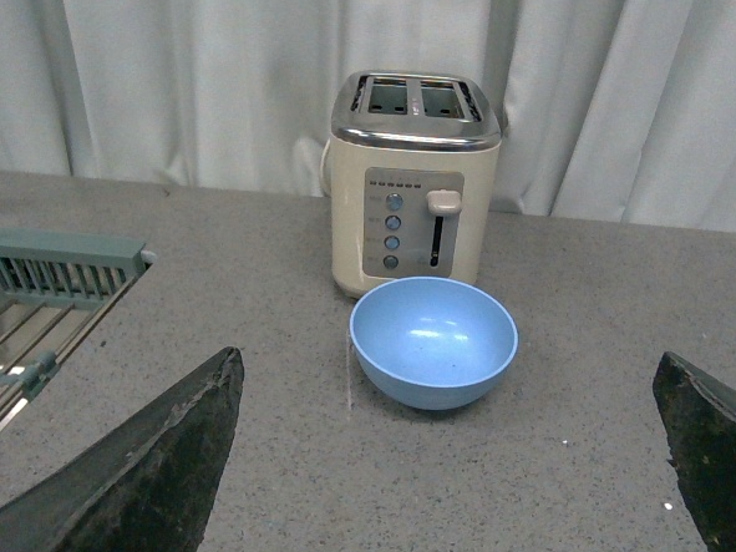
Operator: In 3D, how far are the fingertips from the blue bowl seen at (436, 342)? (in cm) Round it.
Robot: 36 cm
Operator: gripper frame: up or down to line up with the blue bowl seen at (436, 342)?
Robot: down
